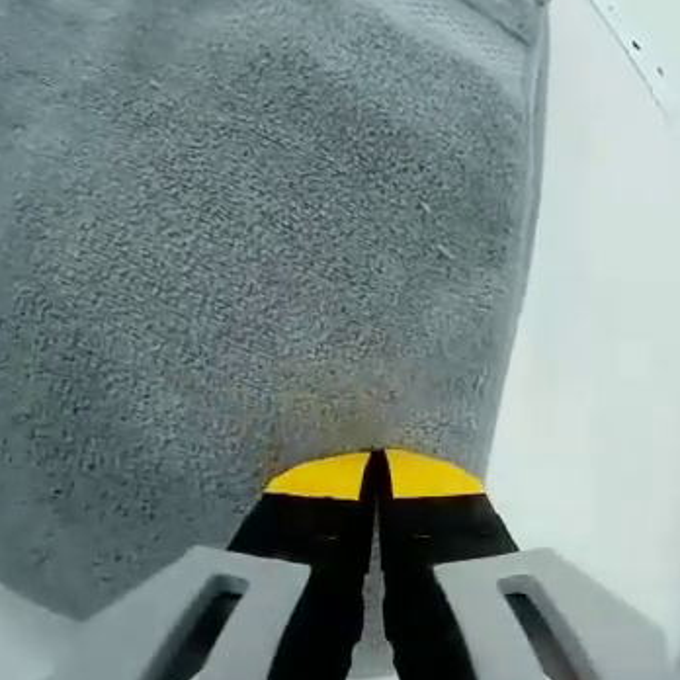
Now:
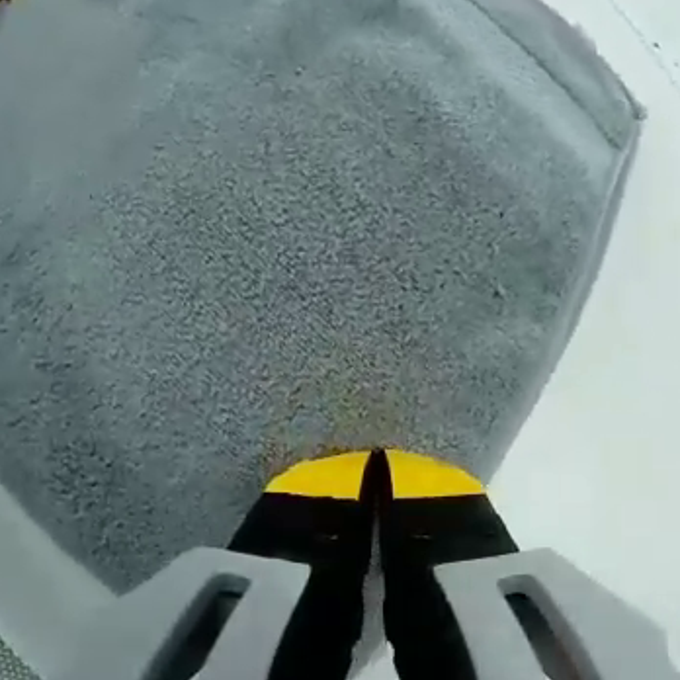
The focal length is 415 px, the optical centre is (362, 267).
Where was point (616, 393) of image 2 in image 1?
hidden
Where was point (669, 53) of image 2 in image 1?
[651, 52]
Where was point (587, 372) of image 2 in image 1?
hidden
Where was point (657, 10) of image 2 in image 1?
out of view
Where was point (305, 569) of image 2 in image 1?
on the gripper
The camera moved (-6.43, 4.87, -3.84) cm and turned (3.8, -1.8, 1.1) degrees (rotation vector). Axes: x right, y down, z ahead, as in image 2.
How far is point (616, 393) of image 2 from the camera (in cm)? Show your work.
In image 1: hidden, so can't triangulate
Depth by eye ≈ 15.3 cm
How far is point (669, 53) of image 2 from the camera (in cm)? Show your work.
In image 1: (651, 52)
Lens distortion: too large to triangulate
Depth by eye ≈ 29.0 cm
